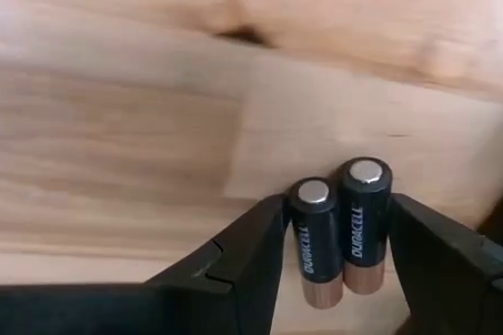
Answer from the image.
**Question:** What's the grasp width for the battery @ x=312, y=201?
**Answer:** 1.2 cm

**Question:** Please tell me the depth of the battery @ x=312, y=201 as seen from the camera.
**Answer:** 9.7 cm

